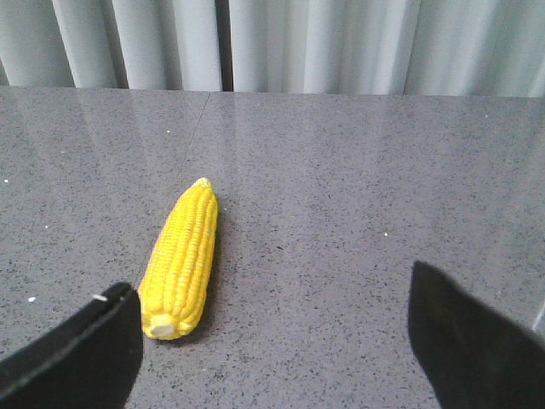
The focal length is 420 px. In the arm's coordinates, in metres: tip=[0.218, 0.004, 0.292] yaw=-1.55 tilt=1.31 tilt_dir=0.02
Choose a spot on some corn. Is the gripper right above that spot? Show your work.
Corn: pixel (174, 281)
Spot straight below the gripper: below the image
Error right in the image: about -0.076 m
Error up in the image: about 0.131 m
Image right, in the arm's axes = (cos(yaw), sin(yaw)) = (cos(-1.55), sin(-1.55)) = (0.021, -1.000)
Image up, in the arm's axes = (-sin(yaw), cos(yaw)) = (1.000, 0.021)
Move = error right * image right + error up * image up = -0.076 * (0.021, -1.000) + 0.131 * (1.000, 0.021) = (0.129, 0.079) m
New position = tip + move = (0.218, 0.004) + (0.129, 0.079) = (0.347, 0.083) m
Length of the move = sqrt(0.129^2 + 0.079^2) = 0.151 m
Lined up (within 0.02 m)? 0.151 >= 0.02, so no
